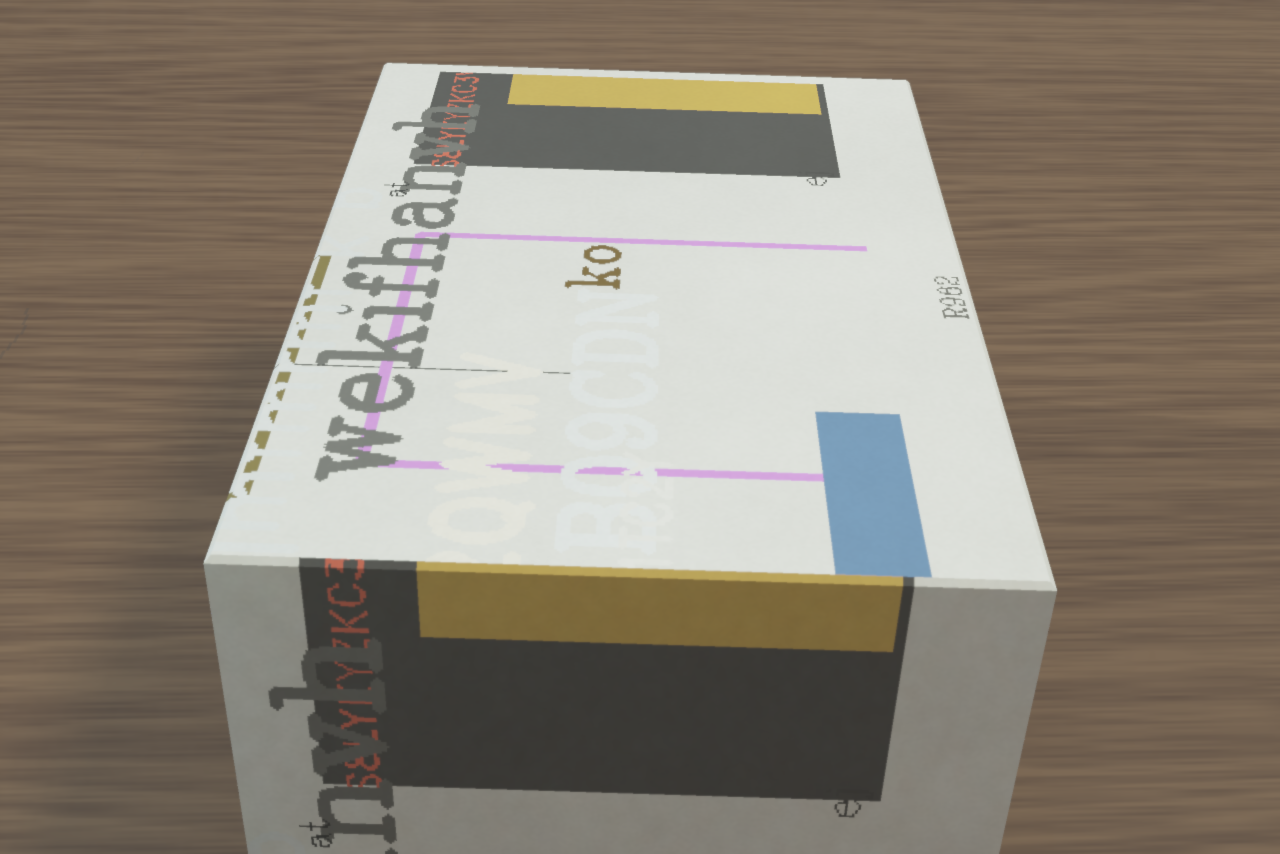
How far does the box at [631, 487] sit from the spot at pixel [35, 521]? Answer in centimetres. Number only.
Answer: 15.3
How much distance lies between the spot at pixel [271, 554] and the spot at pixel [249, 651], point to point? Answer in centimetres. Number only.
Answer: 1.5
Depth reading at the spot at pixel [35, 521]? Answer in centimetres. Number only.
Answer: 31.8
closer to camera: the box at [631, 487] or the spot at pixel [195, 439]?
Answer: box at [631, 487]
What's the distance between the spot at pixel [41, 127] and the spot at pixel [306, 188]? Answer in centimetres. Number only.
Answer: 8.5
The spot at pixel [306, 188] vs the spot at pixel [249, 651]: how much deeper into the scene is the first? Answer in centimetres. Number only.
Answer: 22.5
